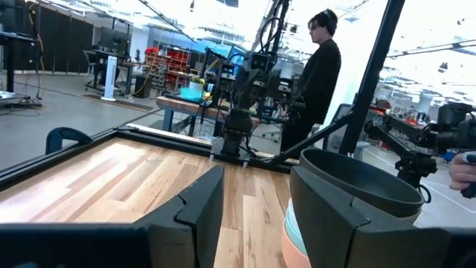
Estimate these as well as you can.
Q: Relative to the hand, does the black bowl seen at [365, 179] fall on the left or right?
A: Easy: right.
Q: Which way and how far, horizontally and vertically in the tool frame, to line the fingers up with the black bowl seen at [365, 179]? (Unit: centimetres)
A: It's 17.8 cm right and 12.8 cm down.
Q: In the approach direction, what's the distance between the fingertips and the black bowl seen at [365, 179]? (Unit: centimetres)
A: 22.0 cm forward.
